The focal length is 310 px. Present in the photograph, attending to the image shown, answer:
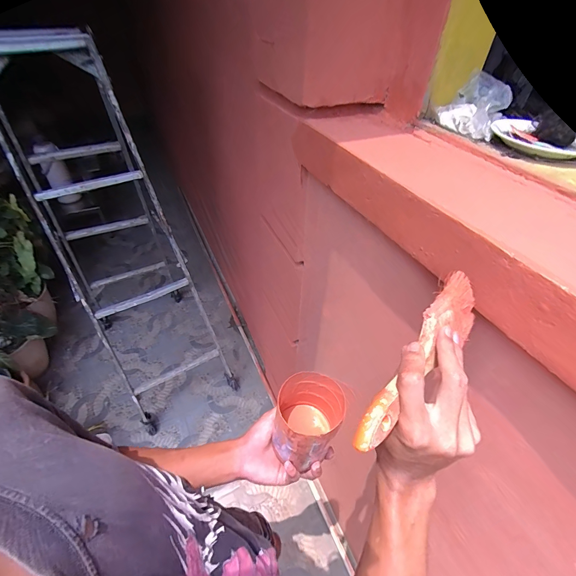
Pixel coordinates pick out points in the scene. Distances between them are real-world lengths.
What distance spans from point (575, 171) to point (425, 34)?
0.313 m

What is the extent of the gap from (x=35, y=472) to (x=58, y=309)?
1.785m

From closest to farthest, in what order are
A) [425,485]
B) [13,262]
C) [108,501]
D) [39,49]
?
[108,501]
[425,485]
[39,49]
[13,262]

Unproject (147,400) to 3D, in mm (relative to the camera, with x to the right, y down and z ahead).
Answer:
(-673, 539, 1494)

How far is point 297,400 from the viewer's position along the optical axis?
1.526ft

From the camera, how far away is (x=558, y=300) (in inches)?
10.35

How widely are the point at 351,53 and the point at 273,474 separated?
26.92 inches

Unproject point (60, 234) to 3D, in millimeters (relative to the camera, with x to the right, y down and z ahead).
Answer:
(-871, -204, 1194)

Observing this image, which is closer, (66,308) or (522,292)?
(522,292)

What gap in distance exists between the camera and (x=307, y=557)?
114.9 cm

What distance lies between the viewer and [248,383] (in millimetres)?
1598

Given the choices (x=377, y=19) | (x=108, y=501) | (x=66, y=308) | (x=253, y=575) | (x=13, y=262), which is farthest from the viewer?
(x=66, y=308)

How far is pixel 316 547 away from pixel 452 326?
1277 millimetres

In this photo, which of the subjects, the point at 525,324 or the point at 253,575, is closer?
the point at 525,324

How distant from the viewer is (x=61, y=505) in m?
0.185

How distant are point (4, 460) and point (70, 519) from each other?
0.173 feet

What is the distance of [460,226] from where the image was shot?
32.4cm

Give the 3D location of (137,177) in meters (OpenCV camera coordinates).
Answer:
(-0.443, -0.327, 0.919)

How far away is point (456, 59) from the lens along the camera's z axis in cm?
49.3

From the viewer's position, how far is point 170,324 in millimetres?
1782

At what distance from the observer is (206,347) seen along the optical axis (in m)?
1.699

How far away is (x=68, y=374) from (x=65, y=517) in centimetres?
174.6

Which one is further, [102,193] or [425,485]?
[102,193]
